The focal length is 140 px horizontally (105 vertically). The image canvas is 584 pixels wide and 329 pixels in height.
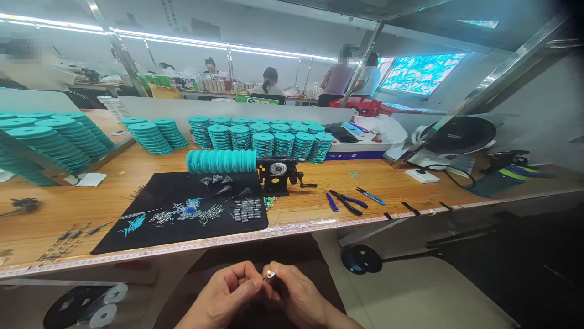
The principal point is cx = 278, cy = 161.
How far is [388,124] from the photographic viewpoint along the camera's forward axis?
76.2 centimetres

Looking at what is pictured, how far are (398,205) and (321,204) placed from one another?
275 millimetres

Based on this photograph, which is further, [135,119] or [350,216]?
[135,119]

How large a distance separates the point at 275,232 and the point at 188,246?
196 millimetres

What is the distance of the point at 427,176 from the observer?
642 millimetres

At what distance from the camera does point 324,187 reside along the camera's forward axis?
525mm

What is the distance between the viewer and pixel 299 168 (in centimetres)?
62.0

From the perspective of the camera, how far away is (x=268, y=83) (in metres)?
1.640

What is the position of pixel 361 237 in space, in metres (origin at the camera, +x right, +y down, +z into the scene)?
(0.498, 0.603, 0.859)

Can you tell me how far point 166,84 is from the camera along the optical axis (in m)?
1.825

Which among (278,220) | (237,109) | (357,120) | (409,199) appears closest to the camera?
(278,220)

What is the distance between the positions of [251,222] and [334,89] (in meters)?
2.442

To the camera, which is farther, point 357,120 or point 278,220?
point 357,120

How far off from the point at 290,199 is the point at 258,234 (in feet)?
0.525

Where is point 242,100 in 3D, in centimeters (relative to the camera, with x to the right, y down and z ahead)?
(-27.1, -63.0, 110.1)

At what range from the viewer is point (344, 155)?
2.302ft

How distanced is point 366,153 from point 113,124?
1.419 meters

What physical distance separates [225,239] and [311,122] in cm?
67.8

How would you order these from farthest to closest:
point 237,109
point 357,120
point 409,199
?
point 237,109 → point 357,120 → point 409,199

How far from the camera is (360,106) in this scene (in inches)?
42.53

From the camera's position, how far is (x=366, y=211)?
0.443m

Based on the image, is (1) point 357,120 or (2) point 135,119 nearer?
(2) point 135,119

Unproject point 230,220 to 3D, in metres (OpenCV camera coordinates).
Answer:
(-0.125, 0.202, 0.373)
